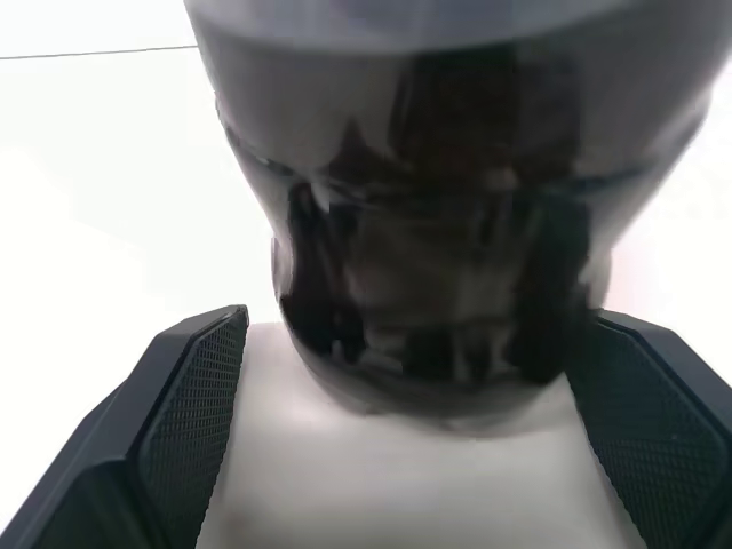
If you measured straight from the surface at (630,526) to the surface at (642,324) with a ruler, what would you get? No need to be exact. Tell me briefly.
Somewhere around 0.04 meters.
Camera distance of the surface at (611,456)? No need to be exact. Tell me briefly.
Estimated at 0.08 meters.
Please determine how far apart the surface at (448,133) and the surface at (611,456) are. No need to be exact. Tell me briefly.
Just about 0.06 meters.
What depth does the camera see the surface at (549,429) at? No need to be exact. Tell me briefly.
Approximately 0.09 meters.
The surface at (642,324): more than 0.2 meters from the lens or not? Reply YES or NO.
NO
How far from the camera would you say the surface at (630,526) is? No need to be exact. Answer in a sentence.
That's 0.08 meters.
